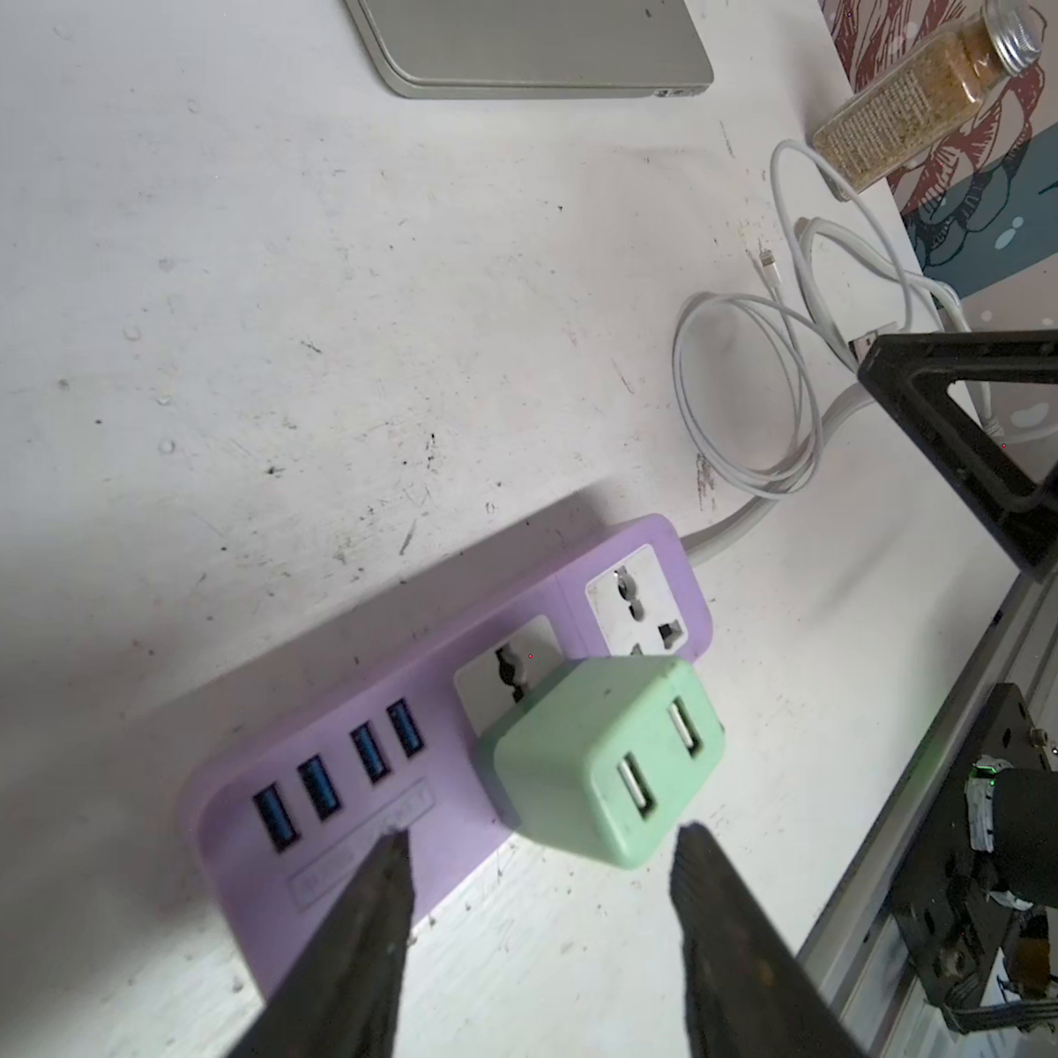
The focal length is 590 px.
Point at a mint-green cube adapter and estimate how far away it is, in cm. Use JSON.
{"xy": [572, 750], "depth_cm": 11.9}
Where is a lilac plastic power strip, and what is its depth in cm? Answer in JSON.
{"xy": [434, 703], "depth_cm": 14.5}
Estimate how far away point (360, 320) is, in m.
0.189
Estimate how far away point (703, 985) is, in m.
0.081
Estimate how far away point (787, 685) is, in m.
0.272
